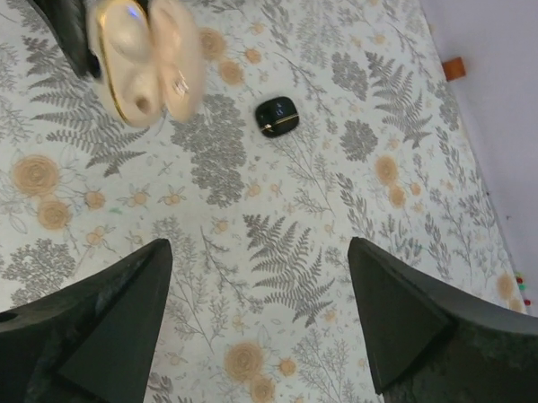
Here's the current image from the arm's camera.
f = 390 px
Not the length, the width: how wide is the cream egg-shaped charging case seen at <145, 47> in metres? 0.043
